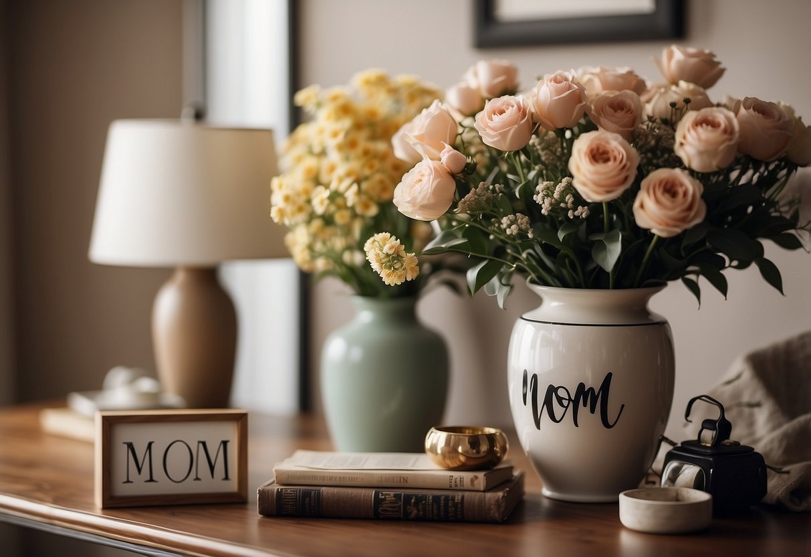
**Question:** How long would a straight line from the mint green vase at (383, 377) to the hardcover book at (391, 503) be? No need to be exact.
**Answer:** Estimated: 0.3 meters.

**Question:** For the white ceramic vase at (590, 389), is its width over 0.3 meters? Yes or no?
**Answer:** No.

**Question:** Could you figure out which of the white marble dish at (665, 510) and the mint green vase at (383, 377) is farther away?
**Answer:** Probably the mint green vase.

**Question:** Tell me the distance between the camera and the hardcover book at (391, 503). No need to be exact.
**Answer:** Close to 1.4 meters.

